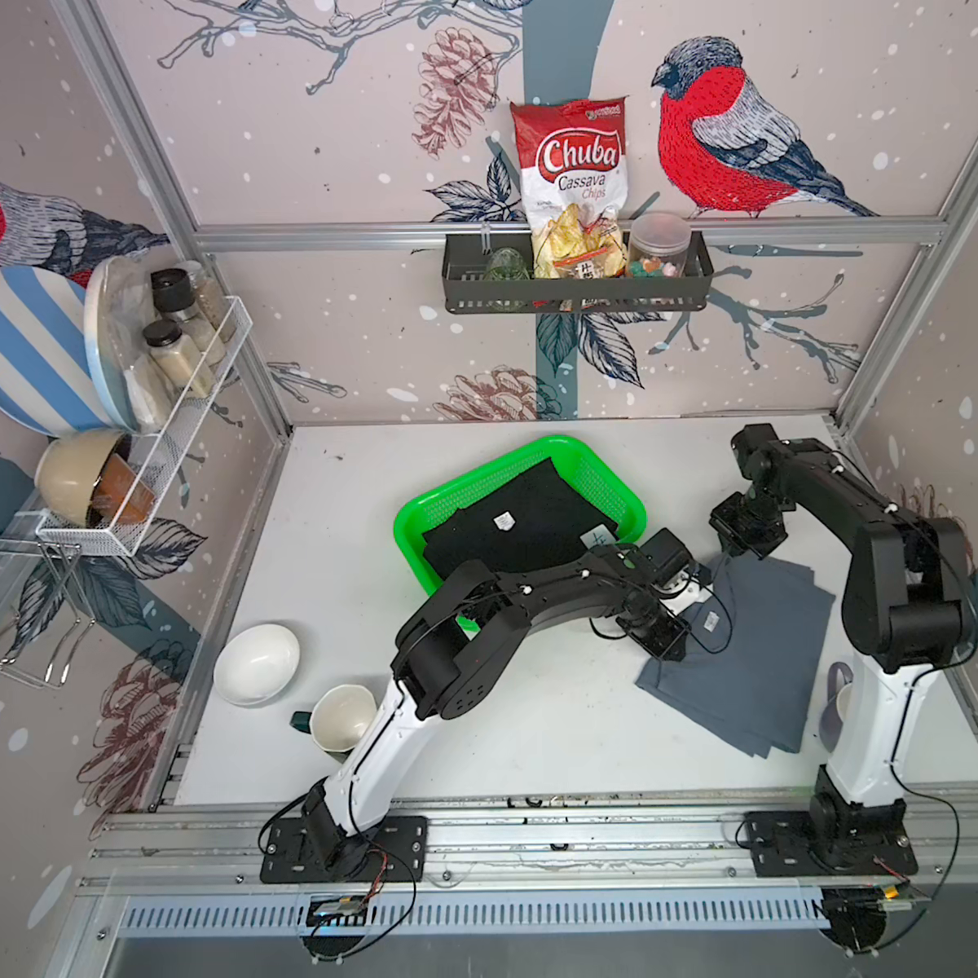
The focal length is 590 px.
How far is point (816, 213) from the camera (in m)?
0.96
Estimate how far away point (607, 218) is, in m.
0.89
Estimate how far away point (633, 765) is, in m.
0.81
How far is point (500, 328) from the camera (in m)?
1.14
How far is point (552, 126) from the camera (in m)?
0.79
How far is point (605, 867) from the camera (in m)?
0.74
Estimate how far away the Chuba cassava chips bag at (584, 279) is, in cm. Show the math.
Edges: (538, 279), (631, 279)
True span ≈ 14.2 cm
Span in pixels = 631 − 538 = 93 px
Distance = focal length × true span / span in pixels = 590 × 14.2 / 93 = 90.1 cm
